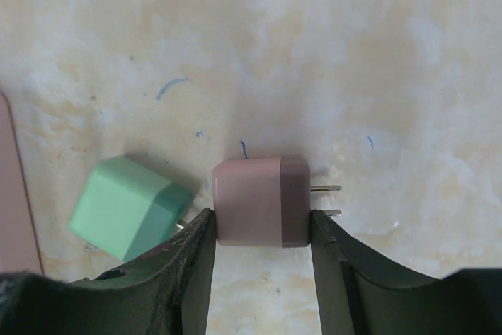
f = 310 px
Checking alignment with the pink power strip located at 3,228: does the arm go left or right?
Should be left.
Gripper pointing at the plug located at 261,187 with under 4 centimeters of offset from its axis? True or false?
true
